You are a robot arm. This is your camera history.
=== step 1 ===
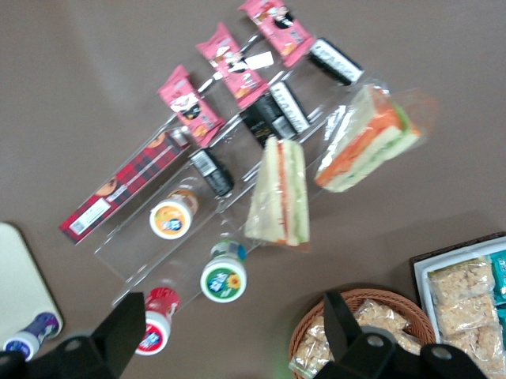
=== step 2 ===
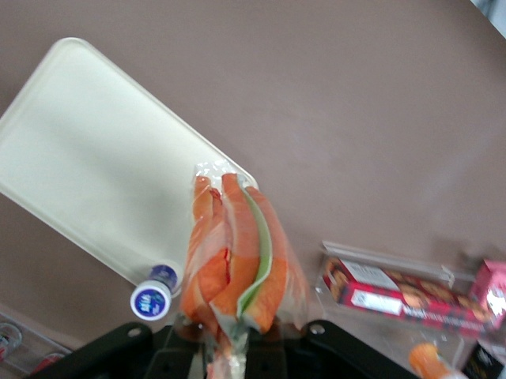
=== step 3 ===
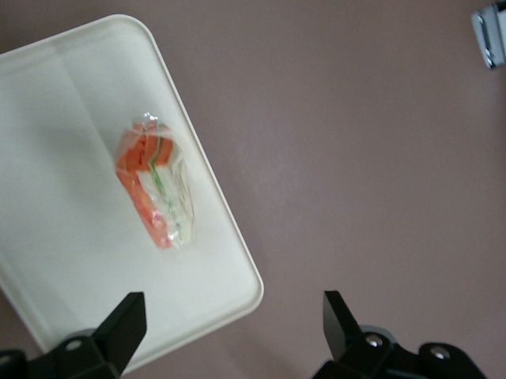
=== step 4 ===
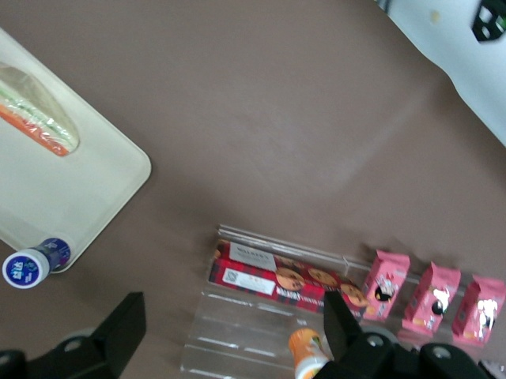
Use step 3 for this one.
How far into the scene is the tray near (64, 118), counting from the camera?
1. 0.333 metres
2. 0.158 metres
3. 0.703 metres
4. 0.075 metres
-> 1
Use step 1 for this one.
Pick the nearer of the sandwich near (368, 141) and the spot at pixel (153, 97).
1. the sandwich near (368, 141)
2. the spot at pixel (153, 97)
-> 1
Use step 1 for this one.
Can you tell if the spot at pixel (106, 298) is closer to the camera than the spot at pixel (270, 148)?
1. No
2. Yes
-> 1
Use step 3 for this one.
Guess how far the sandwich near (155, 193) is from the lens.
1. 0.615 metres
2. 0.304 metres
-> 2
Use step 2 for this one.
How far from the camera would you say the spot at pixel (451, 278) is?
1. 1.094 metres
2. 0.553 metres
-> 2
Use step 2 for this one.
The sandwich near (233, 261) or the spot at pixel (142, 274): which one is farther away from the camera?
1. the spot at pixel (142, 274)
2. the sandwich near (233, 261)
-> 1
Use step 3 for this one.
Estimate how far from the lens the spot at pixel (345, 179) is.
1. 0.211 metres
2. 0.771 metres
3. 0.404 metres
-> 3
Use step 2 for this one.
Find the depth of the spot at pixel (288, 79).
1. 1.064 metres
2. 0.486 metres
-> 2
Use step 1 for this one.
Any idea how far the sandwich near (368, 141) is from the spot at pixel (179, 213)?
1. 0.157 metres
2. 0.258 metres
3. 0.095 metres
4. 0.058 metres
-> 2
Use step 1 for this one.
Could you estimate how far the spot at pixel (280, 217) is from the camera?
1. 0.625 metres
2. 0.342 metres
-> 2
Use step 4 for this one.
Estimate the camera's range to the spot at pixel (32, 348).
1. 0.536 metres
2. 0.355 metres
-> 1
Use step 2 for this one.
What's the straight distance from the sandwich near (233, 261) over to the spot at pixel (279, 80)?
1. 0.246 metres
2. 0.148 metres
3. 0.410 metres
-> 3
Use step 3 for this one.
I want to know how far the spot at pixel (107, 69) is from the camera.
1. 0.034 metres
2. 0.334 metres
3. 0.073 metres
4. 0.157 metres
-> 2
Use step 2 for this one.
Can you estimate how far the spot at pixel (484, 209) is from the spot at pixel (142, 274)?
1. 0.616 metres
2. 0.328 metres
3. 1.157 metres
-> 1
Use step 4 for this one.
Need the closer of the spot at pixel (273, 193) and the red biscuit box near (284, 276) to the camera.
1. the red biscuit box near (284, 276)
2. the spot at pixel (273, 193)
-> 1
